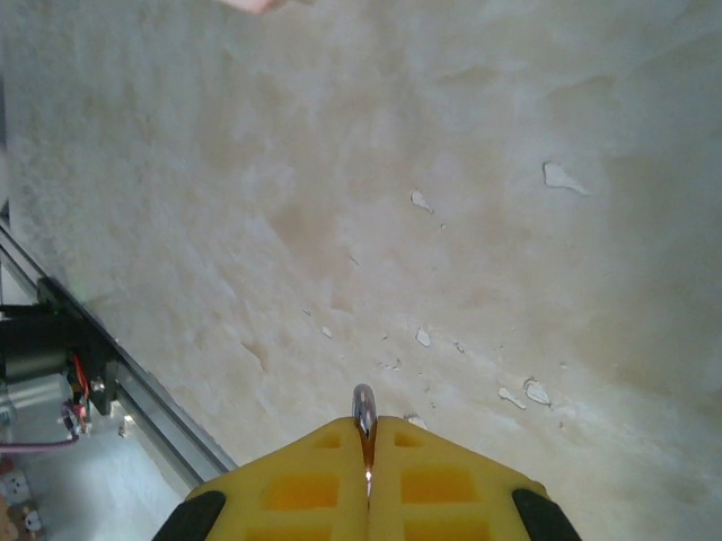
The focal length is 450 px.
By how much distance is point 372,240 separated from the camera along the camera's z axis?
0.190m

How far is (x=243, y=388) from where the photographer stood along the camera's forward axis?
0.879 ft

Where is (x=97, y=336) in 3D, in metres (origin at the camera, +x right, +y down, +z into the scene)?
(-0.245, 0.057, 0.409)

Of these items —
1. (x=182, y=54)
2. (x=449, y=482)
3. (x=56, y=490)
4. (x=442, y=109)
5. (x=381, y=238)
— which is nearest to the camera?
(x=449, y=482)

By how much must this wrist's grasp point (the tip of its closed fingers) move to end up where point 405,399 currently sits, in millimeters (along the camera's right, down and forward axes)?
(18, 17, 95)

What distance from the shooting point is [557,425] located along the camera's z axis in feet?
0.486

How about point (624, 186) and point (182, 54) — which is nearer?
point (624, 186)

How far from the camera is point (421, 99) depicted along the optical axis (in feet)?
0.549

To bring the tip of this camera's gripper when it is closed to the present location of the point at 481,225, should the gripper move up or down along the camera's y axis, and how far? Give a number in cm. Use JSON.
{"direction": "up", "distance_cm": 5.3}

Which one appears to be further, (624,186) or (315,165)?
(315,165)

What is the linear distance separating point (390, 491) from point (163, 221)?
29.3cm

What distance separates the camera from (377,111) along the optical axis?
0.181 m

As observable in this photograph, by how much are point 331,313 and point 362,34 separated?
0.122 metres

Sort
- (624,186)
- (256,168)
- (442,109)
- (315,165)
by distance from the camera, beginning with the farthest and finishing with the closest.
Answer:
(256,168), (315,165), (442,109), (624,186)

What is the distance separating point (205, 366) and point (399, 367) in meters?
0.161

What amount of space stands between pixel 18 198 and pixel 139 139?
1.170ft

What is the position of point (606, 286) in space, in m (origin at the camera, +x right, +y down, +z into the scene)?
(0.074, 0.003, 0.133)

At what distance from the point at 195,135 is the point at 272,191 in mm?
81

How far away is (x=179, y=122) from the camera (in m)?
0.281

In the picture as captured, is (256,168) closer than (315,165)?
No

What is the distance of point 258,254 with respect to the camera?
9.56 inches

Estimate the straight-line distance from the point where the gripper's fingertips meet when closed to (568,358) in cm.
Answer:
8.4

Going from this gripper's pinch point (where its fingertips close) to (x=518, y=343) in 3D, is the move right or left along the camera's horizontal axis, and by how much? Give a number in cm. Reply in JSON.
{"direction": "right", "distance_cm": 5.4}

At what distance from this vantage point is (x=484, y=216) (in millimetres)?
156

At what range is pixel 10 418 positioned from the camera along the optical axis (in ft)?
2.130

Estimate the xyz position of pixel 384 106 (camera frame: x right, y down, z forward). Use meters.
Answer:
(0.009, -0.068, 0.179)

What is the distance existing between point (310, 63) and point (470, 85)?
8.3cm
